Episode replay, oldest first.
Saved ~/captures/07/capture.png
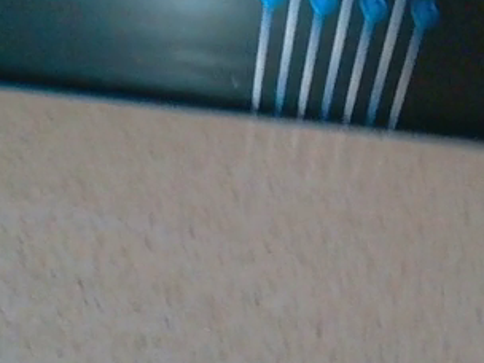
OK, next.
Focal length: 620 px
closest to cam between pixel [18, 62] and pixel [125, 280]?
pixel [125, 280]

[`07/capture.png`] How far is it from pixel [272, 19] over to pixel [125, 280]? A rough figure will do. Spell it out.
twenty-four centimetres

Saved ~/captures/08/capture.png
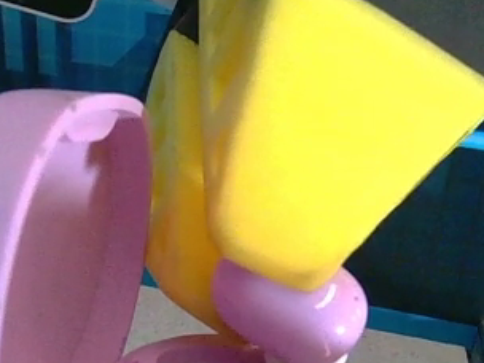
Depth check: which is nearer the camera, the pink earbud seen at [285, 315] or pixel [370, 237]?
the pink earbud seen at [285, 315]

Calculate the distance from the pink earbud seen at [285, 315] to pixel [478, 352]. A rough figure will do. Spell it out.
sixty-six centimetres

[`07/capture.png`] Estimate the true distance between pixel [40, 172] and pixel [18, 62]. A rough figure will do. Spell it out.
fourteen centimetres

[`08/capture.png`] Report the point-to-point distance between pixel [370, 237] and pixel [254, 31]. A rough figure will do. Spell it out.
sixty-five centimetres

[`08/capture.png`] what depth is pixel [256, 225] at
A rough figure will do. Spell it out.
seven centimetres

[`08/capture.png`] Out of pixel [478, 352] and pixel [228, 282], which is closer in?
pixel [228, 282]

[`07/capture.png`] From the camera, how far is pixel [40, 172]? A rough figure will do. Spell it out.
forty centimetres

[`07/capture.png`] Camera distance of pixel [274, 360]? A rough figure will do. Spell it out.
twenty-nine centimetres

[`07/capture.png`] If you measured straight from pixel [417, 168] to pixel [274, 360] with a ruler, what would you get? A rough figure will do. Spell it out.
twenty-one centimetres

